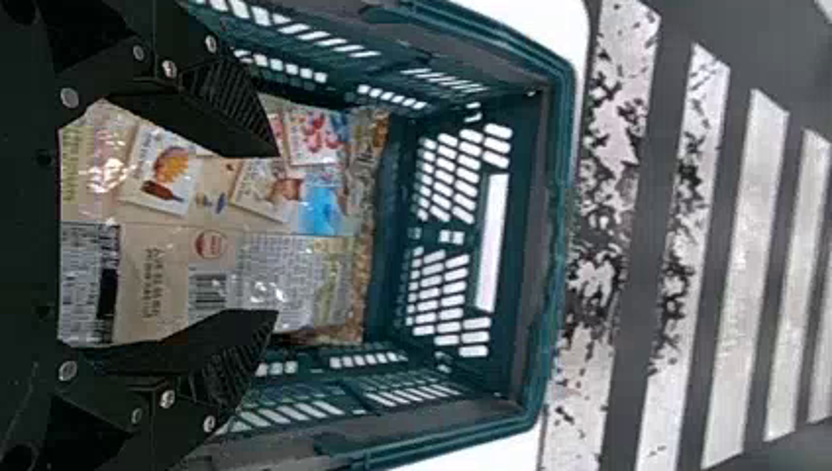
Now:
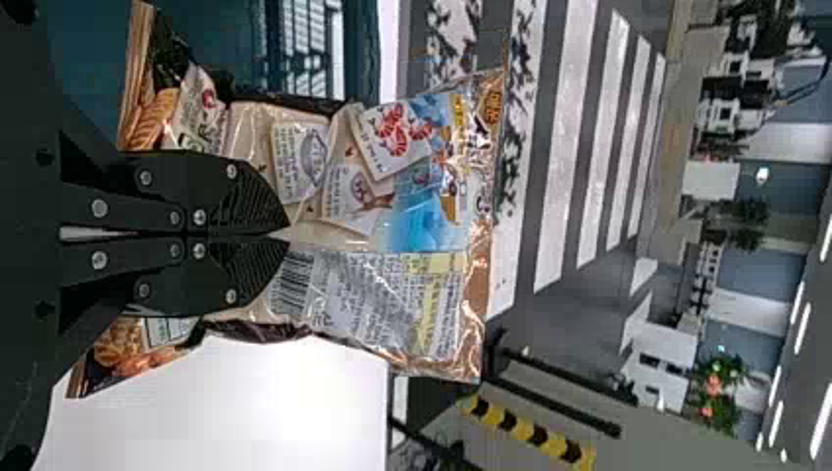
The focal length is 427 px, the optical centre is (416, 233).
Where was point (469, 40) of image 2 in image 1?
[629, 162]
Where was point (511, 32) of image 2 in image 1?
[677, 153]
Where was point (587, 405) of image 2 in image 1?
out of view
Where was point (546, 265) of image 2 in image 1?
[721, 434]
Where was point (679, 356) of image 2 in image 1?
out of view
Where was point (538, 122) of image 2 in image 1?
[710, 254]
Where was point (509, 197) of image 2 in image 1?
[670, 341]
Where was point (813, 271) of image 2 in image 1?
out of view
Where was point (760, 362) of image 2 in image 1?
out of view
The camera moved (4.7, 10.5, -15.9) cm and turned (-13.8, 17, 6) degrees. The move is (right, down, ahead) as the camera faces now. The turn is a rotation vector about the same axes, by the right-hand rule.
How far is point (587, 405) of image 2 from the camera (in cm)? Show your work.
Match in image 1: out of view, so can't triangulate
Estimated depth ≈ 272.3 cm
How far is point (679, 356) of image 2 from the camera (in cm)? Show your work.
Match in image 1: out of view, so can't triangulate
Estimated depth ≈ 655.5 cm
